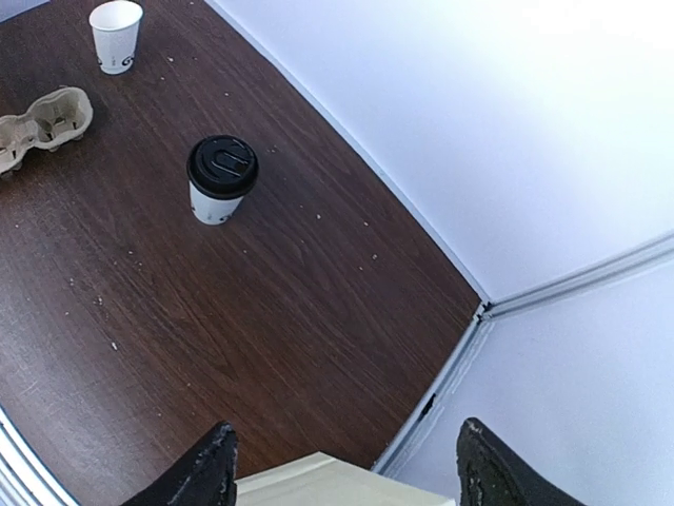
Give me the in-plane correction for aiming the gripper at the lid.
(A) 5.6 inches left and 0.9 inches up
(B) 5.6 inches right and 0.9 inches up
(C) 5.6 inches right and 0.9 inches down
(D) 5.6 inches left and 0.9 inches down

(A) 5.6 inches left and 0.9 inches up

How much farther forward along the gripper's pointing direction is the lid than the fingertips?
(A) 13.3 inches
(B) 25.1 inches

(A) 13.3 inches

